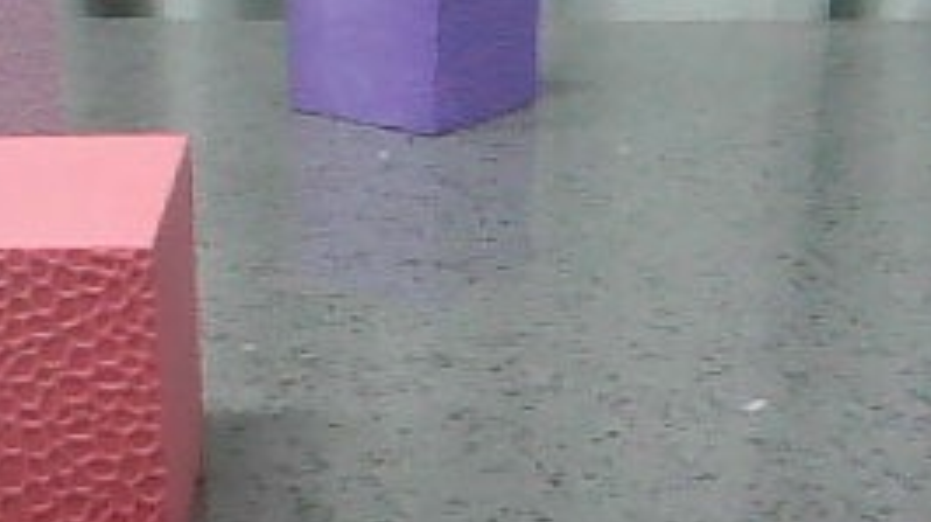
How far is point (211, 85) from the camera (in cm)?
72.8
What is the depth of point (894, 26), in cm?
70.0
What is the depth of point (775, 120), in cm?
70.7
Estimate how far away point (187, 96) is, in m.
0.733
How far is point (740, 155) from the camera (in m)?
0.711
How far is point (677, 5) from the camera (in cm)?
70.3
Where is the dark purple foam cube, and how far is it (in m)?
(425, 22), 0.518 m
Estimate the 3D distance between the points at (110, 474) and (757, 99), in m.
0.507
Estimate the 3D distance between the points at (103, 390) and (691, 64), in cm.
50.2
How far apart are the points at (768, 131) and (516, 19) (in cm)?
19.7
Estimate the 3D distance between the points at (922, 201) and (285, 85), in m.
0.303
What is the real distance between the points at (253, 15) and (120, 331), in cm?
51.0
